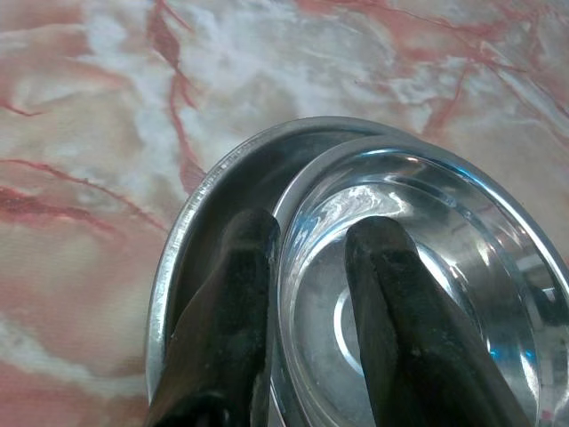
Tell me how far into the scene the spot at pixel x=76, y=238 sits, measured from the camera. Answer in meters. Round it. Tell me briefly. Answer: About 0.14m.
Nearer to camera: the spot at pixel x=47, y=100, or the spot at pixel x=60, y=251? Tell me briefly. Answer: The spot at pixel x=60, y=251, I think.
Quick one: depth of the spot at pixel x=459, y=199? Answer in meters. Round it. Tell me briefly. Answer: 0.16m or so.
Depth check: which is nearer the camera, the spot at pixel x=490, y=113 or the spot at pixel x=535, y=283? Answer in a sentence. Answer: The spot at pixel x=535, y=283 is nearer.
depth of the spot at pixel x=535, y=404
Answer in meters. Round it. Tell me briefly. Answer: 0.14m or so.
how far is the spot at pixel x=76, y=238 from the spot at pixel x=459, y=199 in real life
Answer in meters. Round it. Tell me briefly. Answer: Roughly 0.16m in a straight line.
Report the point-to-point distance between the spot at pixel x=47, y=100 and the spot at pixel x=60, y=251. Answer in meters. Round it. Tell me briefly. Answer: Approximately 0.07m.
